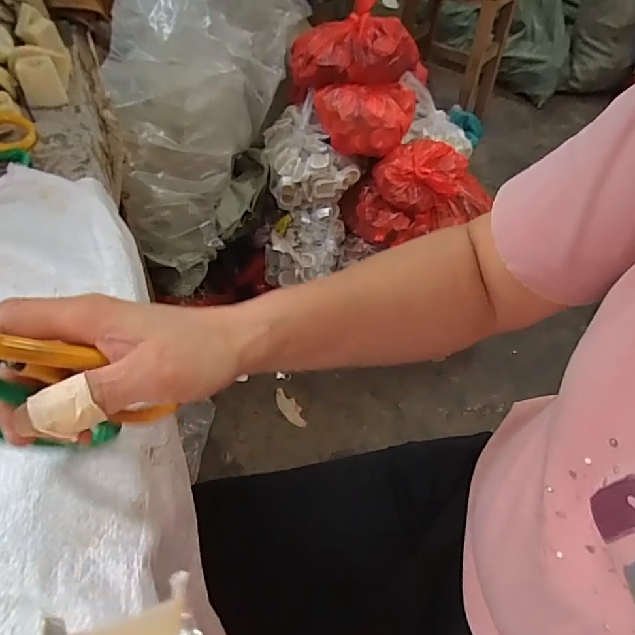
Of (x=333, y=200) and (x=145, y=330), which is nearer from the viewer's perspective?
(x=145, y=330)

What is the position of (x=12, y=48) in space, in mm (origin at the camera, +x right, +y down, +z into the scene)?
(-318, -281, 509)

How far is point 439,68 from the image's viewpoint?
6.123 ft

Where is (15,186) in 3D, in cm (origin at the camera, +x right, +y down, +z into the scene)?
(-25.9, -11.2, 41.8)

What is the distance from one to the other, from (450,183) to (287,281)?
418 millimetres

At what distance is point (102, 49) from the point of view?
2.626ft

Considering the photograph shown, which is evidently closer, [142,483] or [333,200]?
[142,483]

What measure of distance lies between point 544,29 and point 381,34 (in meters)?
1.86

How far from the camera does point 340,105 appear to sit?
3.361 feet

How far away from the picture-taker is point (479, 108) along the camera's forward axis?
1.94m

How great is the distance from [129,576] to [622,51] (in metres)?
2.79

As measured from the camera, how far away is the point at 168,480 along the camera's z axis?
314mm

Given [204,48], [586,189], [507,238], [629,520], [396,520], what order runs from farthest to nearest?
[204,48] > [396,520] > [507,238] > [586,189] > [629,520]

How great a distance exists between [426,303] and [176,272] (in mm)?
796

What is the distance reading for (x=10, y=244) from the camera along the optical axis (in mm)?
385

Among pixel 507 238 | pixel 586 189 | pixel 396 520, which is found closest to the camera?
pixel 586 189

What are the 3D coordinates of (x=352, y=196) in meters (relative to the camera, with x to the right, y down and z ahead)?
(0.082, -0.283, 1.146)

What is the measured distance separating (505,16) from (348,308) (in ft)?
6.48

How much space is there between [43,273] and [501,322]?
1.114 feet

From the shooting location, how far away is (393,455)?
18.86 inches

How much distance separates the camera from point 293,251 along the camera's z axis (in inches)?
43.56

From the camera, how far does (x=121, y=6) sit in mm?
908

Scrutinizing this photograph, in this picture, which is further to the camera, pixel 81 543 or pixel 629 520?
pixel 81 543
